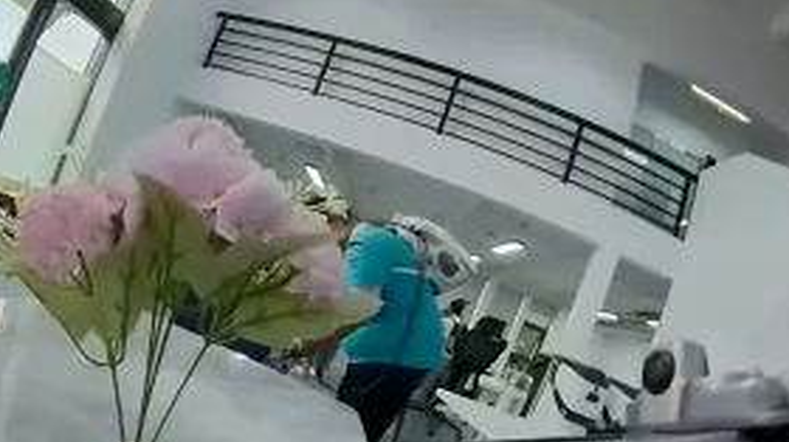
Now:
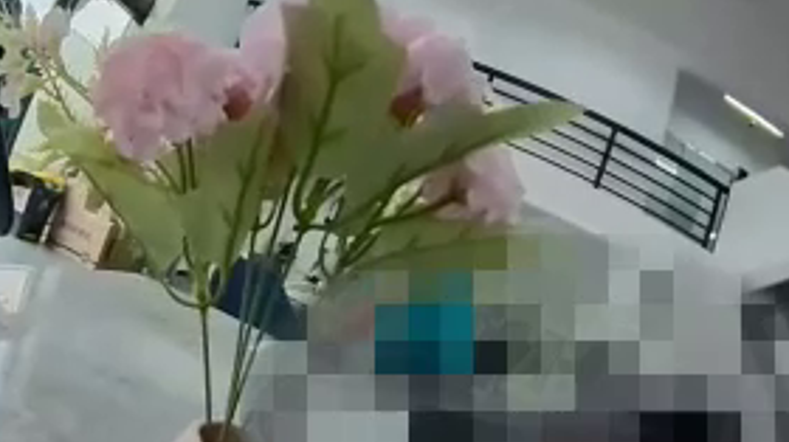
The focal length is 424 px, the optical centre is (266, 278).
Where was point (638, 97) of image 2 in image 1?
[603, 91]
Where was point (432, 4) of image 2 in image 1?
[397, 10]
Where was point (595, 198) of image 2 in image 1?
[565, 193]
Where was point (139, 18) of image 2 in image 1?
[109, 35]
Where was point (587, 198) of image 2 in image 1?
[557, 194]
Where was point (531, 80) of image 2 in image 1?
[497, 80]
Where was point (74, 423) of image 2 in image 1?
out of view
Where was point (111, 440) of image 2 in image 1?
out of view
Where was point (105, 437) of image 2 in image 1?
out of view
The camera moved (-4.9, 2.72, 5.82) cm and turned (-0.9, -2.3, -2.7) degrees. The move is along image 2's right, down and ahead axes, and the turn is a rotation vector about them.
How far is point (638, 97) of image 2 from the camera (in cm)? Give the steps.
In image 1: (603, 91)
Lens distortion: too large to triangulate
Depth by eye ≈ 384.8 cm
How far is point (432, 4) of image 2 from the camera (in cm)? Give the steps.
In image 1: (397, 10)
Lens distortion: too large to triangulate
Depth by eye ≈ 452.1 cm
